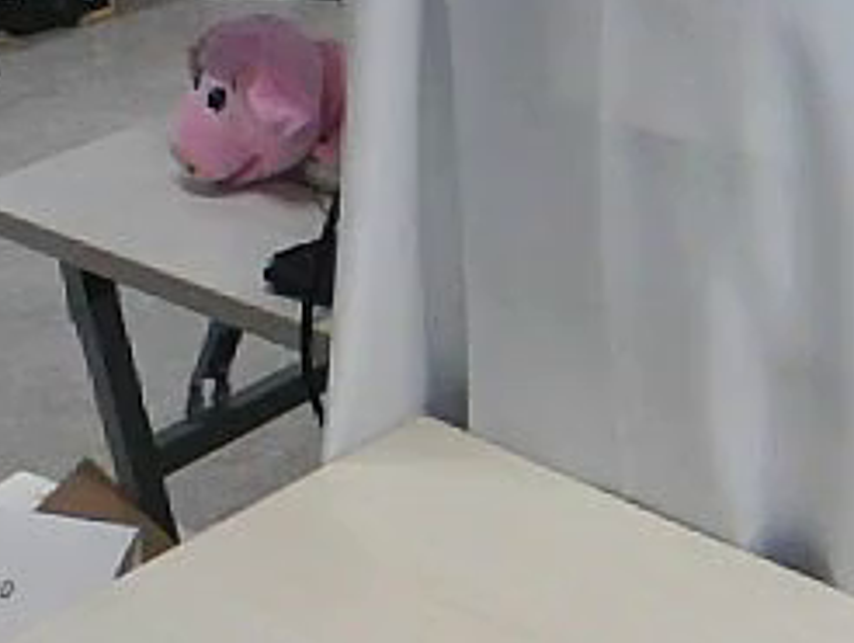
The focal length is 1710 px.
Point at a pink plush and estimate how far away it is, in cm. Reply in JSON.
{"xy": [262, 109], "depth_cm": 123.3}
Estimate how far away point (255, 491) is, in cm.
203.4
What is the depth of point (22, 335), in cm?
267.0
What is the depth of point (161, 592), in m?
0.874
